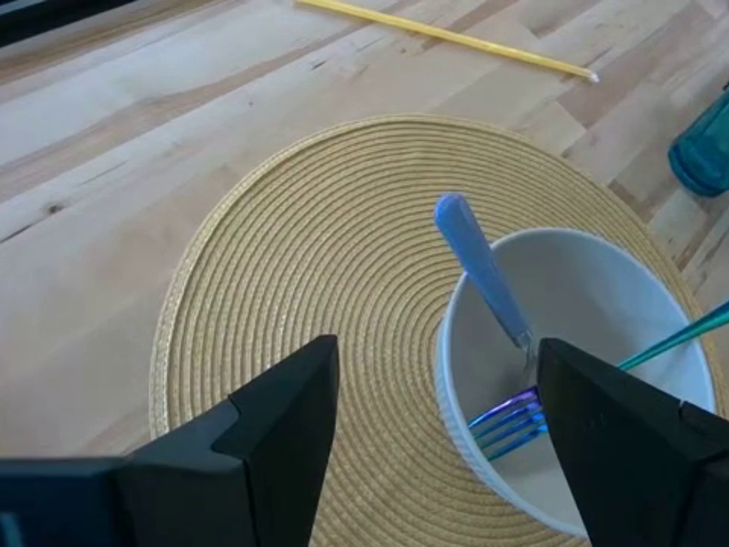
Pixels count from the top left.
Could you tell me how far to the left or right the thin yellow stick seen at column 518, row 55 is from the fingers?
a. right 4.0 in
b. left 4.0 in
a.
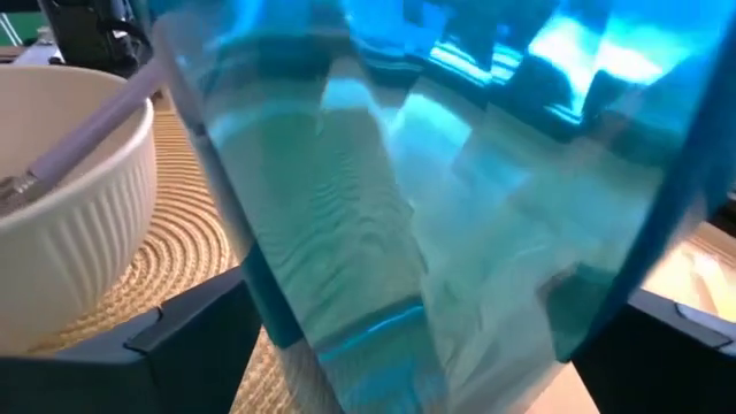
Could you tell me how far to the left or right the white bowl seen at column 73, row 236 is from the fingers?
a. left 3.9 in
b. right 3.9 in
a.
